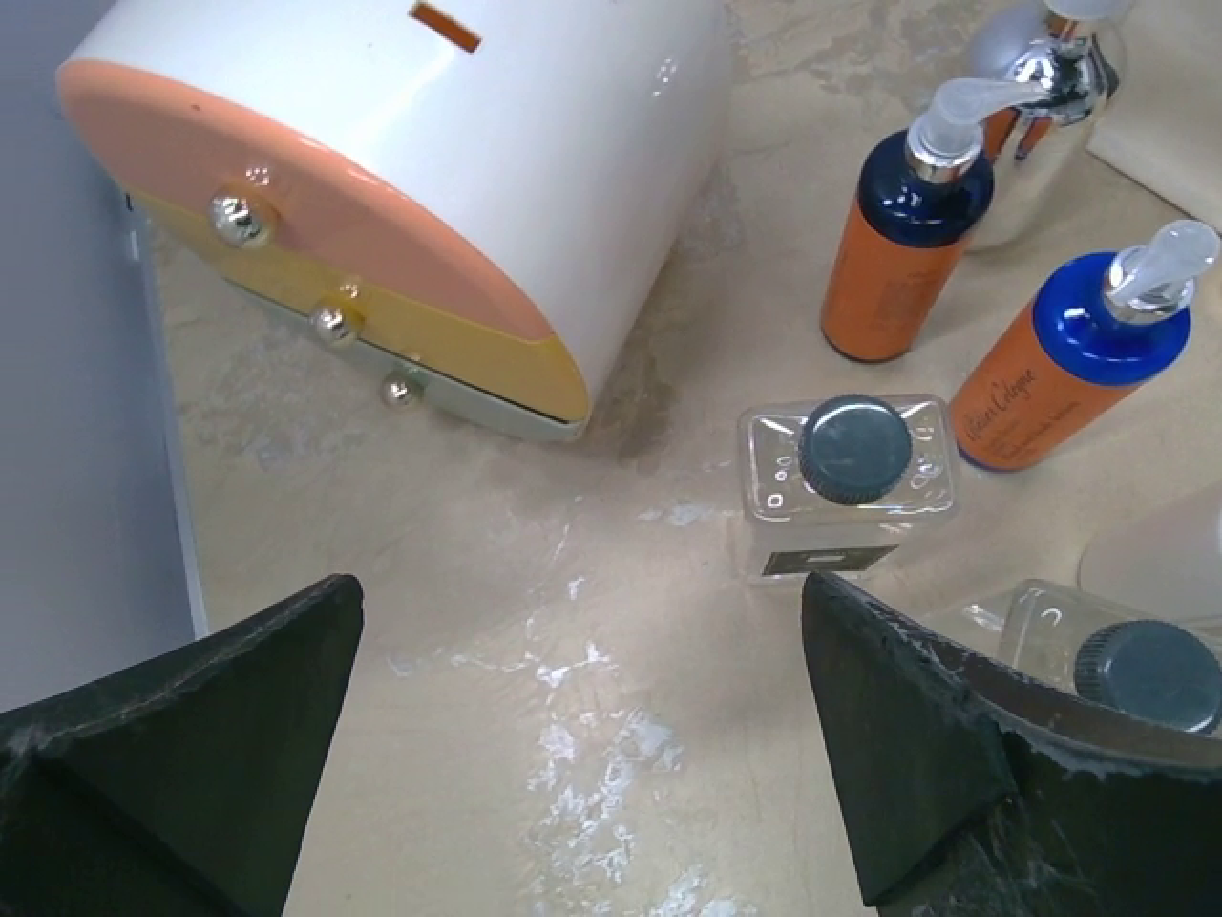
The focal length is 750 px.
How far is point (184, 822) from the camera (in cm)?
8.6
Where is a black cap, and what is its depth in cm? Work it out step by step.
Position in the image: (854, 449)
Endpoints: (799, 450), (911, 450)
Size in pixels = 911 − 799 = 112 px
True size ≈ 3.6 cm
Depth = focal length × true size ÷ size in pixels = 750 × 3.6 ÷ 112 = 24.1 cm
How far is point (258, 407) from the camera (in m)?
0.478
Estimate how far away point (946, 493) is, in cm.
25.1
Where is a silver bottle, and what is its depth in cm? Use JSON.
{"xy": [1062, 46], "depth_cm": 32.1}
